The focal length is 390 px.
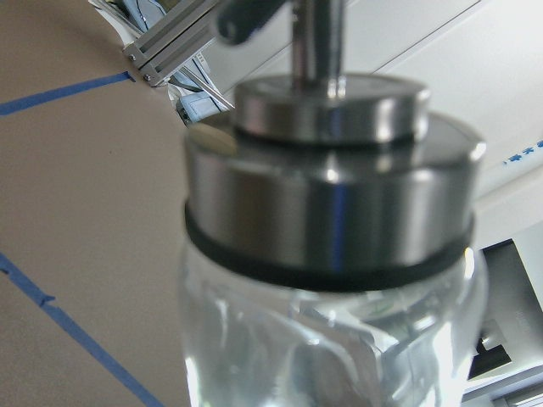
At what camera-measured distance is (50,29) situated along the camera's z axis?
0.43m

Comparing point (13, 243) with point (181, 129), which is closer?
point (13, 243)

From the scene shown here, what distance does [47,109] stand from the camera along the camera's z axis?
0.36 metres

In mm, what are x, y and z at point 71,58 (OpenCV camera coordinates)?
(-225, -161, 438)

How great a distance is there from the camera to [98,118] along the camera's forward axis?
0.42m

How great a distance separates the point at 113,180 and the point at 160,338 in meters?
0.16

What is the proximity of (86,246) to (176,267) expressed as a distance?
4.16 inches

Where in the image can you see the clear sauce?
(331, 357)

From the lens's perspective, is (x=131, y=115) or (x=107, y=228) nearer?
(x=107, y=228)

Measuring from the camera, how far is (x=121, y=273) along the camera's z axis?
33.5 cm

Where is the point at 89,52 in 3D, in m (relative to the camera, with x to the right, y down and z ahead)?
(-0.224, -0.184, 0.479)

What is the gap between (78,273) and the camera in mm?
296

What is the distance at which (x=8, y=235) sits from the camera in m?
0.26

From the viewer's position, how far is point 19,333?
0.24 meters

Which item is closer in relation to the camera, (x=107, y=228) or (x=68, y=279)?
(x=68, y=279)

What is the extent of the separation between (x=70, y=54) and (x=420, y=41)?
2.17 metres

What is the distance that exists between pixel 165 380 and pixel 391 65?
2.27 meters

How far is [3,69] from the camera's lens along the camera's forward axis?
339 mm
